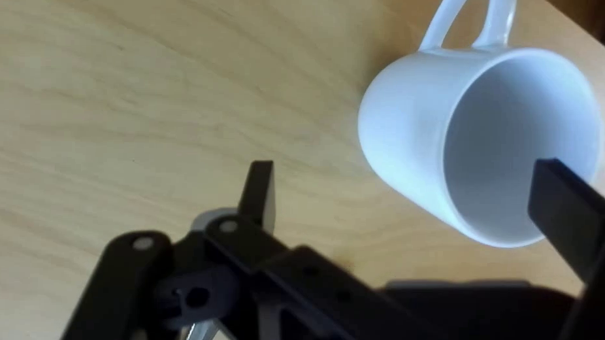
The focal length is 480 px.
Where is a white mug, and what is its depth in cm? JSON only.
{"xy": [479, 109], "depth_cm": 26.9}
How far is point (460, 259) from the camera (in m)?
0.308
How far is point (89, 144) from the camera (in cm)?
23.9
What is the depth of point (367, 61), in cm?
27.6
